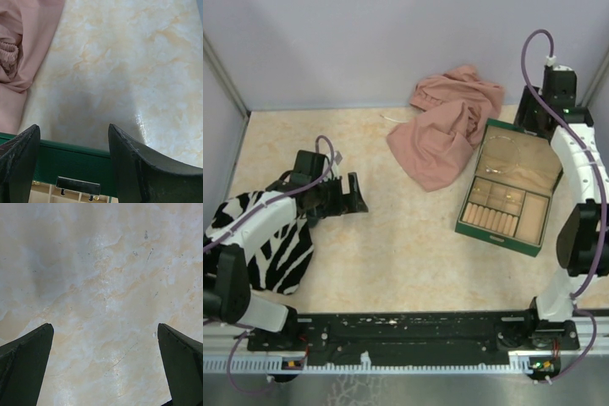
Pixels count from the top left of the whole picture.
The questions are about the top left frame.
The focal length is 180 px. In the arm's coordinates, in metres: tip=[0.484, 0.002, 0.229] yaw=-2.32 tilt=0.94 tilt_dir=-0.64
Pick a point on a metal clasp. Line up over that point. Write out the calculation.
Metal clasp: at (77, 185)
Spot straight below the gripper: (91, 119)
Gap right in the image ≈ 0.006 m, ignoring height (the point only appears left of the landing spot because of the viewpoint)
Gap up in the image ≈ -0.041 m
Image right, in the arm's axes = (cos(yaw), sin(yaw)) = (cos(-2.32), sin(-2.32)) = (-0.681, -0.732)
Image up, in the arm's axes = (-sin(yaw), cos(yaw)) = (0.732, -0.681)
Move = gap right · image right + gap up · image up = 0.006 · (-0.681, -0.732) + (-0.041) · (0.732, -0.681) = (-0.034, 0.024) m
Target = tip + move = (0.484, 0.002) + (-0.034, 0.024) = (0.450, 0.026) m
Length of the move = √((-0.034)² + 0.024²) = 0.042 m
Lined up before moving (within 0.02 m)? 0.042 ≥ 0.02, so no
